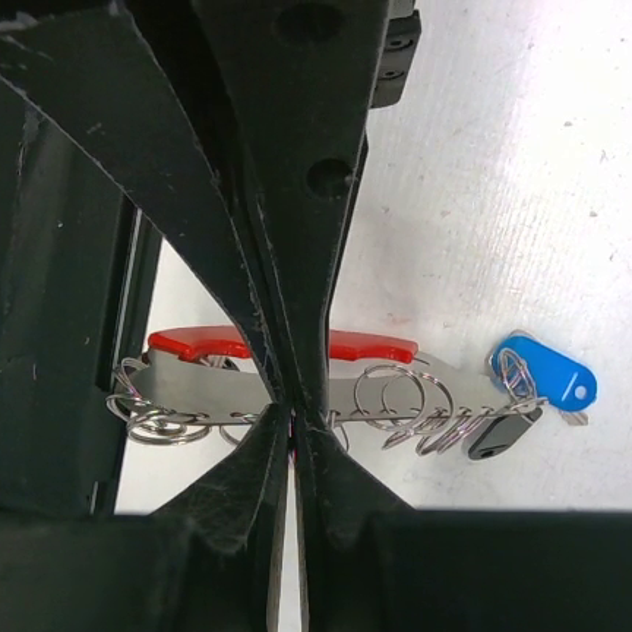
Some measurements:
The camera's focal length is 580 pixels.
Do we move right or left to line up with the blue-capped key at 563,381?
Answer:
right
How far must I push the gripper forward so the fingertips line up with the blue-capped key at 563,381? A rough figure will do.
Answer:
~7 centimetres
